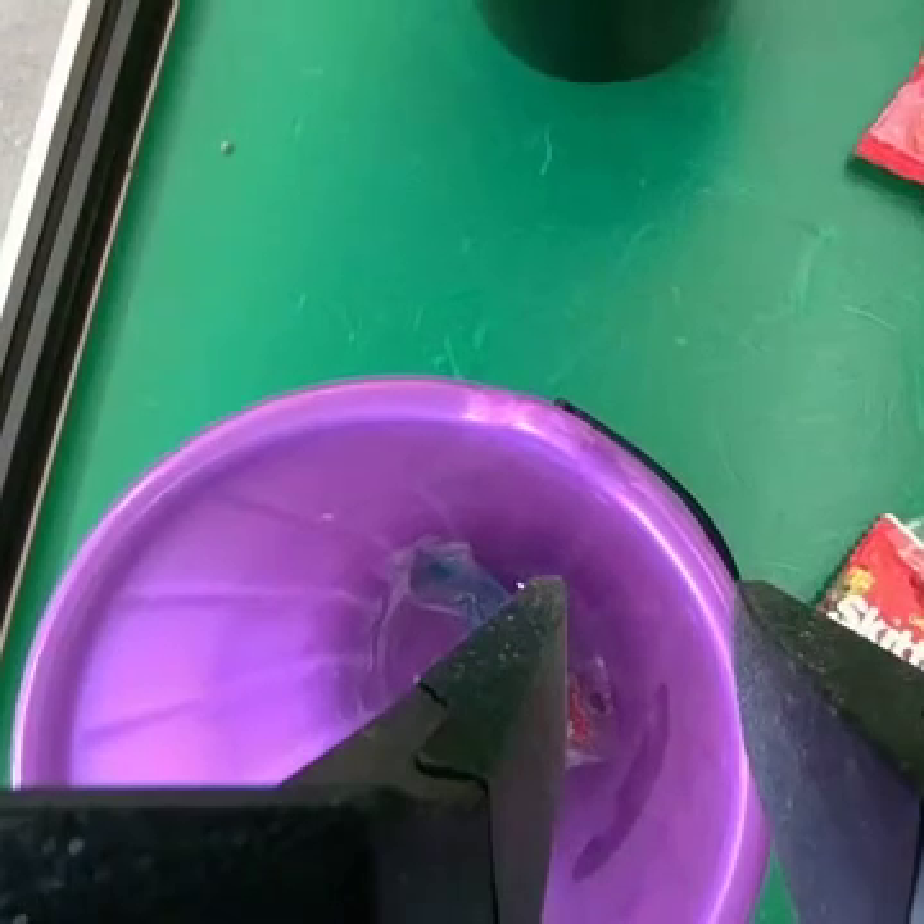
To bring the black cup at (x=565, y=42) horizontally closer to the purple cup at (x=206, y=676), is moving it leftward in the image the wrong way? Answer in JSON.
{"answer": "no"}
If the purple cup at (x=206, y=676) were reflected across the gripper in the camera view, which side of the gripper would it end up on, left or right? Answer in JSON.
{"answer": "right"}
